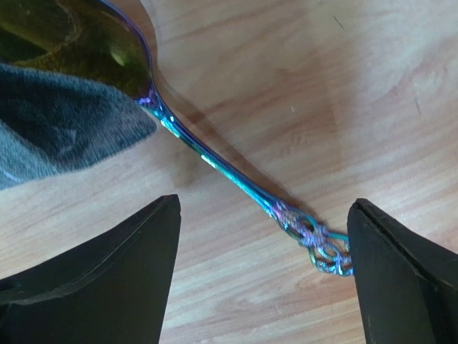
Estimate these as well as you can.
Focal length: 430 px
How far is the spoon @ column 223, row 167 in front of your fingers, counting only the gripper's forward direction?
About 11 mm along the axis.

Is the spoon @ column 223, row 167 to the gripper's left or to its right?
The spoon @ column 223, row 167? left.

